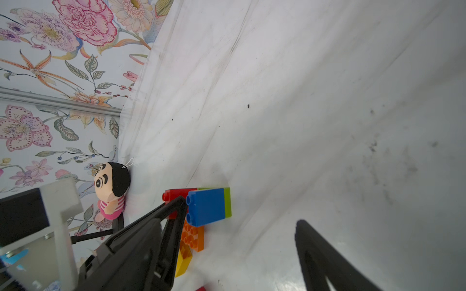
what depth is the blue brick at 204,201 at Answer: Its depth is about 16.1cm.
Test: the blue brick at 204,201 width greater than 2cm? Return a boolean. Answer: True
